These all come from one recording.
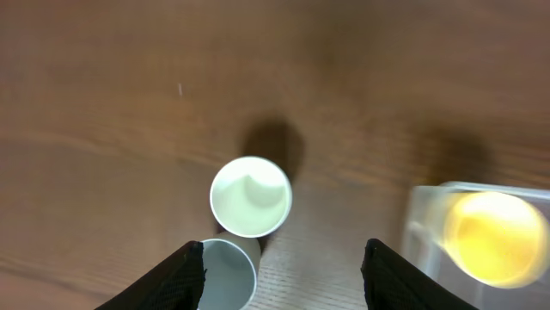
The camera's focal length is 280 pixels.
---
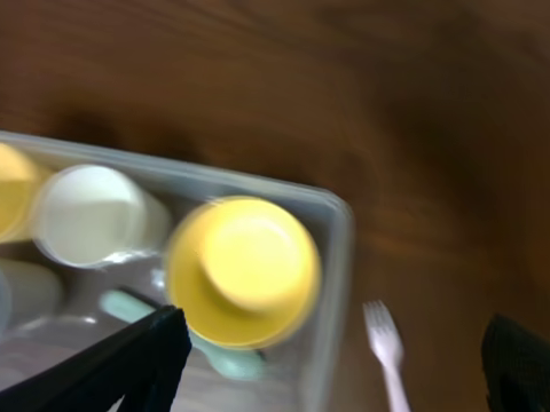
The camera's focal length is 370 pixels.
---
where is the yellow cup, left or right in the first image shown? Right.
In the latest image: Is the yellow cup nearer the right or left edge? Left.
